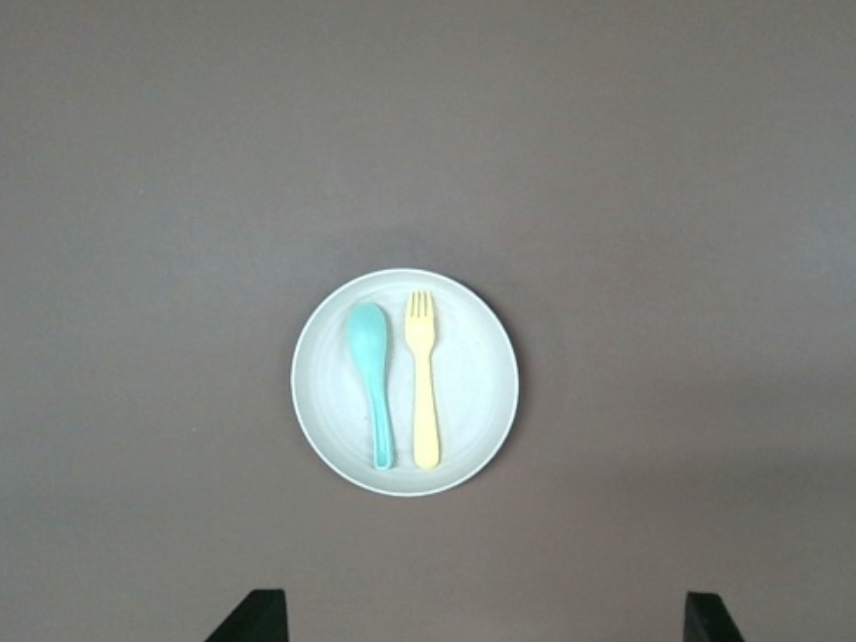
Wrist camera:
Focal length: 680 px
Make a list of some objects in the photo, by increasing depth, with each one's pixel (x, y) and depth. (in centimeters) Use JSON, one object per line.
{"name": "blue spoon", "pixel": [366, 324], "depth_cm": 58.5}
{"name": "yellow fork", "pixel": [420, 324], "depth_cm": 59.1}
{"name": "white plate", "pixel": [475, 366], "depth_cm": 60.0}

